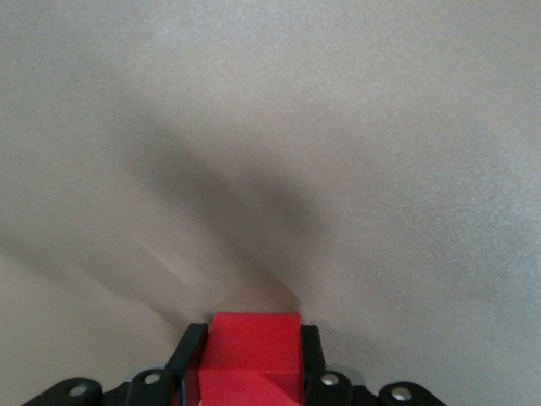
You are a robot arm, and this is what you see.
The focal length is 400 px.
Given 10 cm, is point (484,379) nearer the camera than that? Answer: no
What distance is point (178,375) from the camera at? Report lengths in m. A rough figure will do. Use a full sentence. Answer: Point (178,375) lies at roughly 0.12 m from the camera.
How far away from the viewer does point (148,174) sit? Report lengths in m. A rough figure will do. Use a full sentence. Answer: From where the picture was taken, point (148,174) is about 0.15 m away.
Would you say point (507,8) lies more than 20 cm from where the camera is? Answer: no
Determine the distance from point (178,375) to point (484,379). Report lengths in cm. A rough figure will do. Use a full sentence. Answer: The estimated distance from point (484,379) to point (178,375) is 12 cm.
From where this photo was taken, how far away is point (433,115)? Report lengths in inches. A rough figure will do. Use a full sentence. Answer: The range from the camera to point (433,115) is 5 in.
